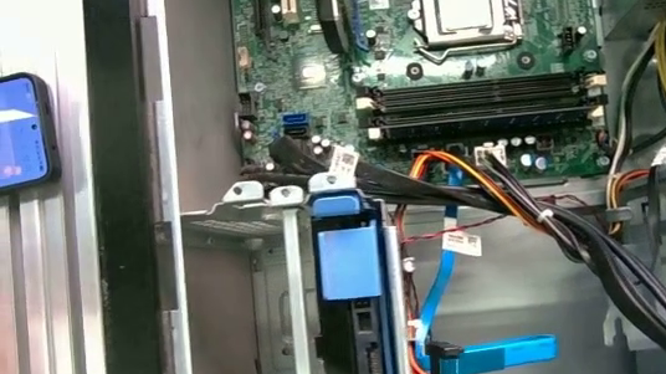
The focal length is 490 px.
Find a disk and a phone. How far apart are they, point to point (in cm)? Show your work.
Disk: pixel (346, 262), depth: about 18.5 cm
Phone: pixel (19, 131), depth: about 33.6 cm
Offset across the image: about 25.5 cm
Depth offset = 33.6 - 18.5 = 15.1 cm
Distance = sqrt(offset across the image^2 + depth offset^2) = sqrt(25.5^2 + 15.1^2) = 29.6 cm
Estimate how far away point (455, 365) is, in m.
0.21
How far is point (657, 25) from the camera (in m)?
0.32
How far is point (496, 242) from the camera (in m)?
0.34
